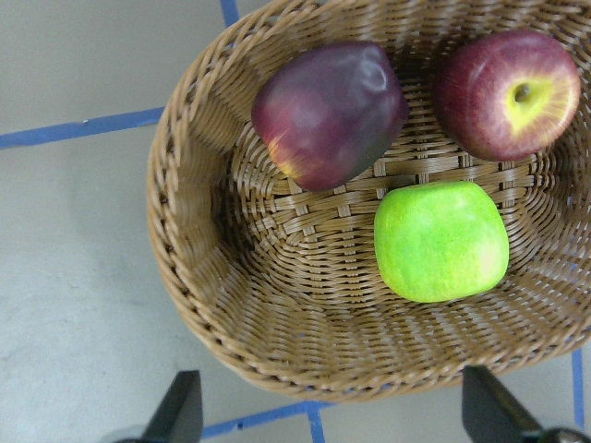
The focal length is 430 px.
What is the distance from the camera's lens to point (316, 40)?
9.97 inches

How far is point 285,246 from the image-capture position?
0.30 metres

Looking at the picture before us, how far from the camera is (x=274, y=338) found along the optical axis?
26.8cm

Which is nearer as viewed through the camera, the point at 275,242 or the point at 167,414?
the point at 167,414

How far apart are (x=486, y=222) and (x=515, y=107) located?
0.07 m

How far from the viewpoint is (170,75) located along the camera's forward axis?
279 mm

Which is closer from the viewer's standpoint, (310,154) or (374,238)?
(310,154)

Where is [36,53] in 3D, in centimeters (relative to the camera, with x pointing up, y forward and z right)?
(10.3, 26.4, -16.4)

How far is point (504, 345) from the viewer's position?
283 mm

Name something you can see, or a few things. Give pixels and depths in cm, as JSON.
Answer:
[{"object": "maroon apple", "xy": [327, 110], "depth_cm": 22.2}, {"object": "wicker basket", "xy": [212, 278], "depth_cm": 25.9}]

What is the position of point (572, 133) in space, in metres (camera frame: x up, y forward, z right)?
(0.065, 0.324, 0.207)

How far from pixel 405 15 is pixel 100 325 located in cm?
28.6

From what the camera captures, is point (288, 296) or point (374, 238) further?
point (288, 296)

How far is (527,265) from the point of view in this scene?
1.103 ft

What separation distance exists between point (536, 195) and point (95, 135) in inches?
12.74

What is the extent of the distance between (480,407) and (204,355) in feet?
0.74

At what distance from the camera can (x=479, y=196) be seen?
0.840ft

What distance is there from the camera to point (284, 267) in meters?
0.30
